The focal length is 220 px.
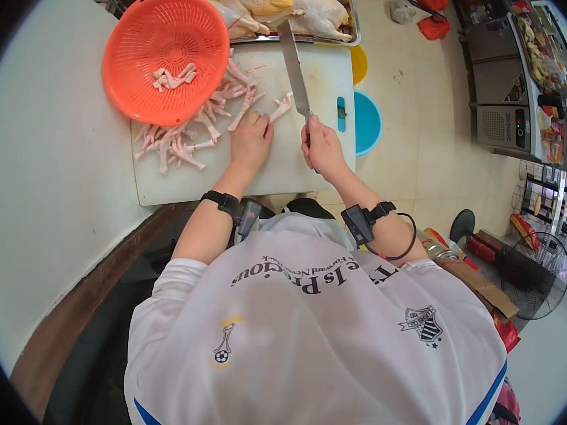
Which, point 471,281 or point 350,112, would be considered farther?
point 471,281

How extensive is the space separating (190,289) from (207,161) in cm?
34.4

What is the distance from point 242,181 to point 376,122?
0.934 metres

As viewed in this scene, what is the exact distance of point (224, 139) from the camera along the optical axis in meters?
0.508

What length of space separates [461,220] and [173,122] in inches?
102.47

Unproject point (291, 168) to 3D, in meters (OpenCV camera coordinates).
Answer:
(0.019, -0.107, 0.526)

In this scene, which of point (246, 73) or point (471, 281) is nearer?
point (246, 73)

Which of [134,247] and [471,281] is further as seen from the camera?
[471,281]

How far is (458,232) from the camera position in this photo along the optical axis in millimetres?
1816

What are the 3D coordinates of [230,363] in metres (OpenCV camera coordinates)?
(-0.050, 0.136, 0.158)

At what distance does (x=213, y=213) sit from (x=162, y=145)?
237 mm

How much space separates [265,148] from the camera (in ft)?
1.507

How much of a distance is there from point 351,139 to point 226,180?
13.40 inches

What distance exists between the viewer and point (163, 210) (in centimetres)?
69.1

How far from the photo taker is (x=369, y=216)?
0.372 meters

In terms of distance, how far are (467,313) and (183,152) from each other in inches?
23.70

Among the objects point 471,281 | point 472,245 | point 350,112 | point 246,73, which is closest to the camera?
point 246,73

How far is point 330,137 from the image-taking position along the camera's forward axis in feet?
1.280

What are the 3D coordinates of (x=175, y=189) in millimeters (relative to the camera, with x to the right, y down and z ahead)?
(-285, -59, 519)

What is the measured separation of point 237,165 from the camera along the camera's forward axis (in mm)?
432

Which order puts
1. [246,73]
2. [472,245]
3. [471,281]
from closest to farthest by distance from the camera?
[246,73] → [471,281] → [472,245]

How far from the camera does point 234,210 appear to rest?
413 mm

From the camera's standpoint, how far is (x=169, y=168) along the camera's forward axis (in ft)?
1.615
